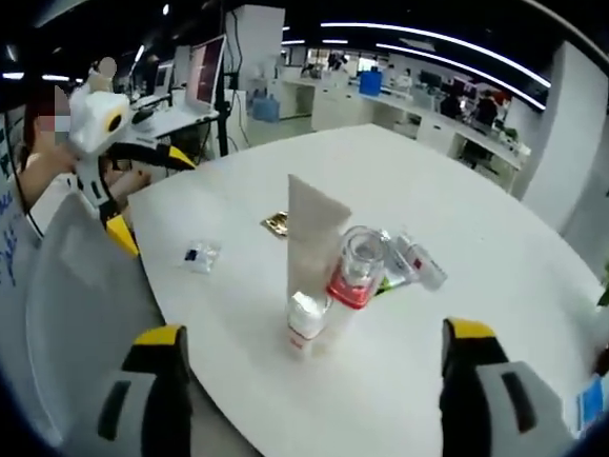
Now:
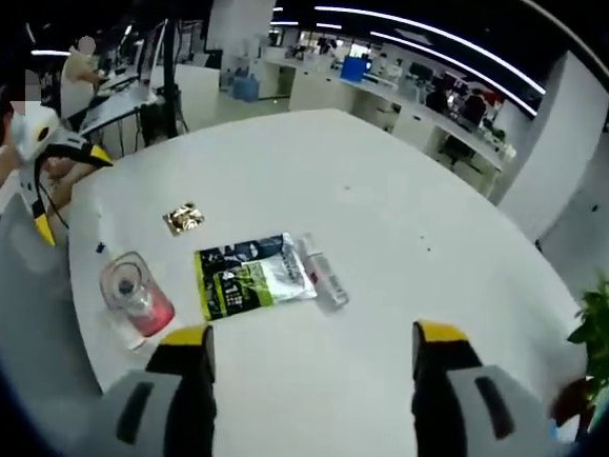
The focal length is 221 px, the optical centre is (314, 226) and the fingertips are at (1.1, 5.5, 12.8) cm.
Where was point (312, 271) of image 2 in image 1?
[415, 258]
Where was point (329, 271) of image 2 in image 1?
[428, 257]
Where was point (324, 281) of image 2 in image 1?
[428, 265]
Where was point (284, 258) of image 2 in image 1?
[388, 251]
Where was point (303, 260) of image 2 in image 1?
[404, 252]
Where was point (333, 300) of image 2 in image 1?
[435, 280]
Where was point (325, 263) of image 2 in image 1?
[423, 251]
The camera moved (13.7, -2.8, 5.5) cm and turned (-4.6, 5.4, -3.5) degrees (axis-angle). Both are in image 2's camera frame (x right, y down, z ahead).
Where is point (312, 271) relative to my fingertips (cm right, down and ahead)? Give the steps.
In image 1: (415, 258)
Lens distortion: too large to triangulate
Estimated depth: about 30.4 cm
Right of the camera = (x - centre x) * depth / focal length = (312 - 314) * 30.4 / 221 = -0.3 cm
Down from the camera = (y - centre y) * depth / focal length = (271 - 226) * 30.4 / 221 = 6.2 cm
From the fingertips = (right, down, depth) - fingertips = (-0.3, 6.2, 30.4) - (1.1, 5.5, 12.8) = (-1.4, 0.7, 17.6) cm
Between the fingers? no
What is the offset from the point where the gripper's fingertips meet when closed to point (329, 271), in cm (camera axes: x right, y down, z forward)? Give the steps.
In image 1: (428, 257)
Lens distortion: too large to triangulate
Estimated depth: about 30.0 cm
Right of the camera = (x - centre x) * depth / focal length = (329 - 314) * 30.0 / 221 = 2.0 cm
Down from the camera = (y - centre y) * depth / focal length = (271 - 226) * 30.0 / 221 = 6.1 cm
From the fingertips = (right, down, depth) - fingertips = (2.0, 6.1, 30.0) - (1.1, 5.5, 12.8) = (0.9, 0.6, 17.2) cm
Between the fingers? no
